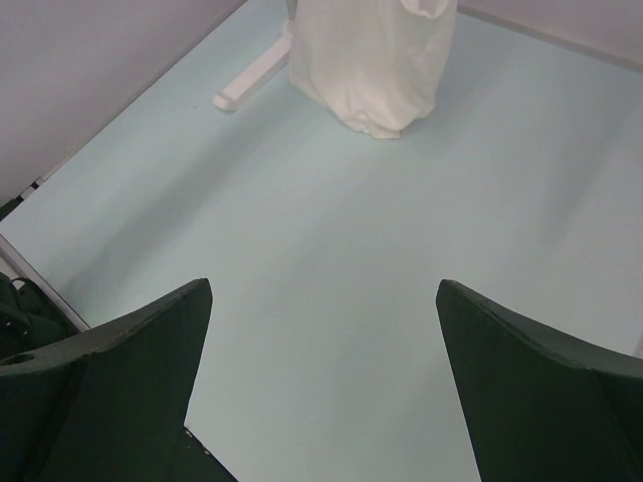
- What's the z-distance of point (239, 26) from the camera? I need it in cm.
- It's 67.9 centimeters away.
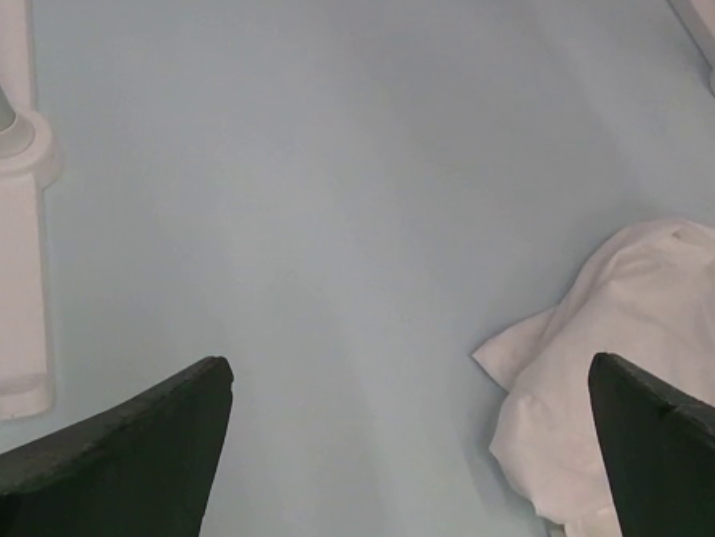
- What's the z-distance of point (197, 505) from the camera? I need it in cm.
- It's 12.8 centimeters away.
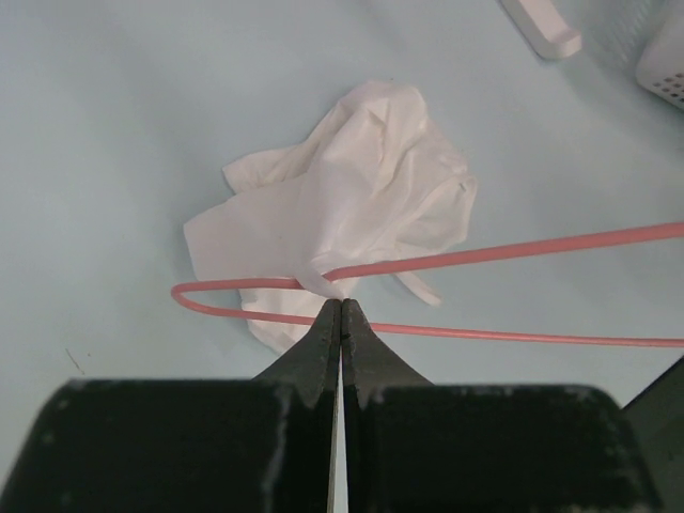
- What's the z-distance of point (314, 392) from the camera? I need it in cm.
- It's 7.0 centimeters away.
